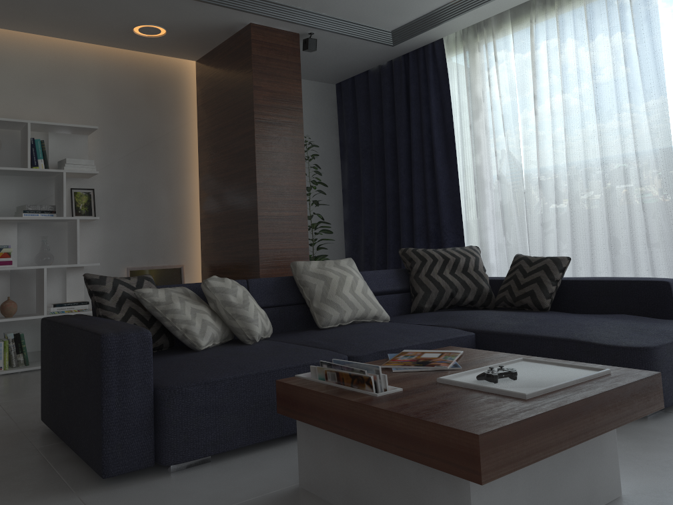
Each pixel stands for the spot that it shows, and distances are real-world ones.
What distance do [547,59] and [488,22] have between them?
681 mm

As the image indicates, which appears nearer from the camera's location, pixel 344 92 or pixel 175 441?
pixel 175 441

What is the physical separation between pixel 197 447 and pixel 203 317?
29.4 inches

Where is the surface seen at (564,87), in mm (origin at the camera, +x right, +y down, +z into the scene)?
(1650, -1194, 4170)

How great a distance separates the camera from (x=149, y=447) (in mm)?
2077

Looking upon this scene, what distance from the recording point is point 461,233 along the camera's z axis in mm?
4995

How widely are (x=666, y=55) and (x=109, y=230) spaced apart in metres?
4.36

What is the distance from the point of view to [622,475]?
74.4 inches

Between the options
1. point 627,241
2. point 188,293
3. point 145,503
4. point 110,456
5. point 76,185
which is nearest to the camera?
point 145,503

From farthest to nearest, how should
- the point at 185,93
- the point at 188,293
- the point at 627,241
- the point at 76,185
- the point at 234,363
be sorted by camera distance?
the point at 185,93 → the point at 76,185 → the point at 627,241 → the point at 188,293 → the point at 234,363

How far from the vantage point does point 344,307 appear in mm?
3316

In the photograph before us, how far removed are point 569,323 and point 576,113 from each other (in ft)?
6.29

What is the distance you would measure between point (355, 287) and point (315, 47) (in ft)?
7.59

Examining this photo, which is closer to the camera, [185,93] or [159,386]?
[159,386]

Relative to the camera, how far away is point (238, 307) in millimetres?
2856

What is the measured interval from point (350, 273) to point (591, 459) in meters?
1.98

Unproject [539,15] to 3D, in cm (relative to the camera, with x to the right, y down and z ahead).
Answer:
(155, -181, 435)

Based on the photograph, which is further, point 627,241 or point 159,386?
point 627,241

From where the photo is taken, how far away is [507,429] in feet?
4.27

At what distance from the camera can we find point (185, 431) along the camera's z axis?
6.89 feet

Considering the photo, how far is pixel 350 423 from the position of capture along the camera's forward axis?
5.20 feet

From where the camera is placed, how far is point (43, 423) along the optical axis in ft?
9.33

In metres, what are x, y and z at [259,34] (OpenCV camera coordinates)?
(-0.61, -1.71, 4.49)
